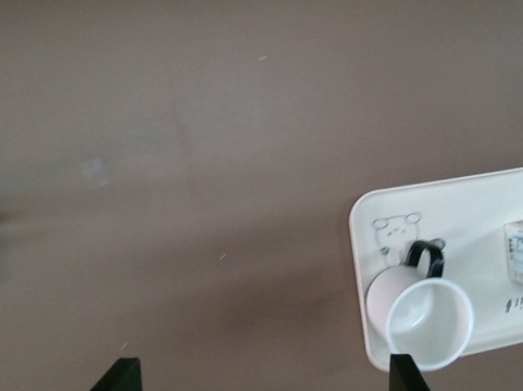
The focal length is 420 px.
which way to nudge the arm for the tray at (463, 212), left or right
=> right
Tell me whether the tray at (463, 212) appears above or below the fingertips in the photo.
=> above
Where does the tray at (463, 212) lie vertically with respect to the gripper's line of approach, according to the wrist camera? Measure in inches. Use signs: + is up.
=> 1.0
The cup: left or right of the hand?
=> right
